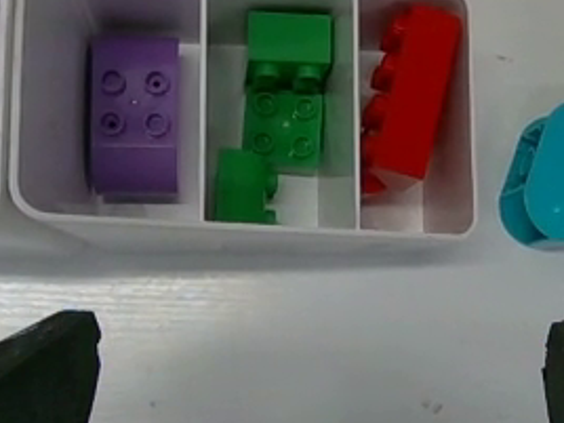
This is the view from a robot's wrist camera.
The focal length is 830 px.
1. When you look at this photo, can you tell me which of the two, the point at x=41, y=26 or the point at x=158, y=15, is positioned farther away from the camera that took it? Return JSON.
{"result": "point at x=158, y=15"}
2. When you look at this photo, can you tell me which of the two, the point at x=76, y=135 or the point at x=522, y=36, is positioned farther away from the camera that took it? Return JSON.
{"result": "point at x=522, y=36"}
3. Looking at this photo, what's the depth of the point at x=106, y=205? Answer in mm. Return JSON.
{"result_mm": 342}
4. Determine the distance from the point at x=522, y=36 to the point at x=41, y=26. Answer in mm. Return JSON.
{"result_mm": 227}
